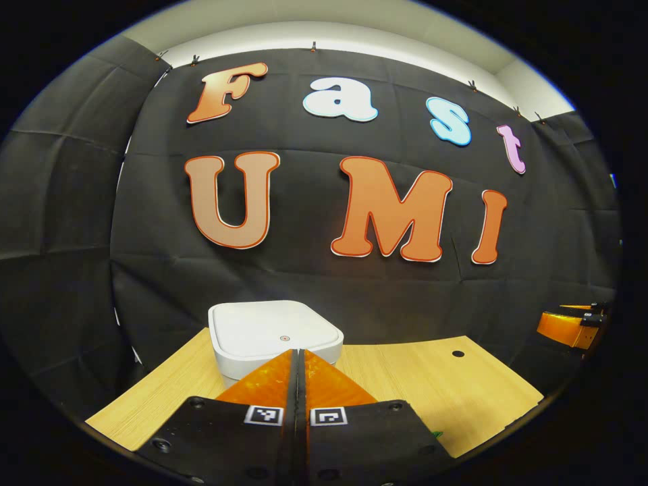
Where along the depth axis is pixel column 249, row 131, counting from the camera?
55.5 cm

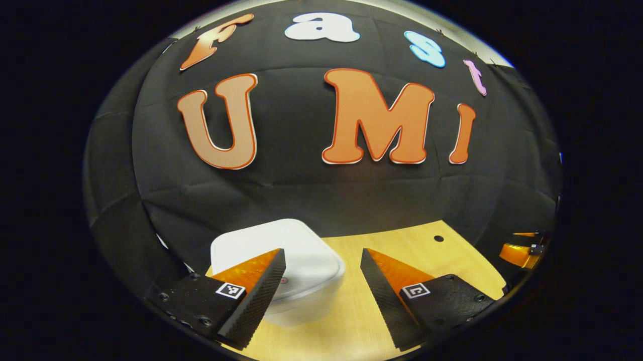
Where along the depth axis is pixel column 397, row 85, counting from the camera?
35.0 cm

